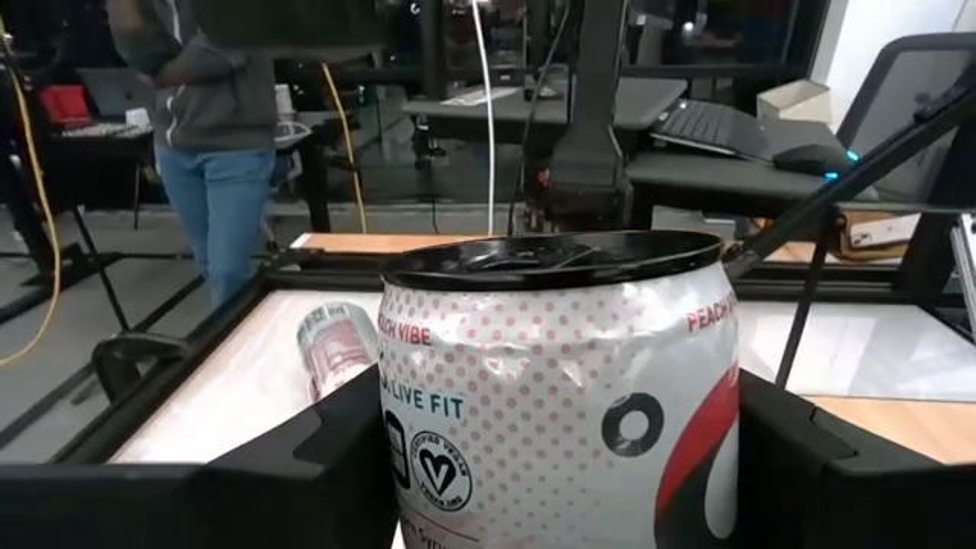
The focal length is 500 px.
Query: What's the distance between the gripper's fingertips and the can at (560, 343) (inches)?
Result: 2.1 in.
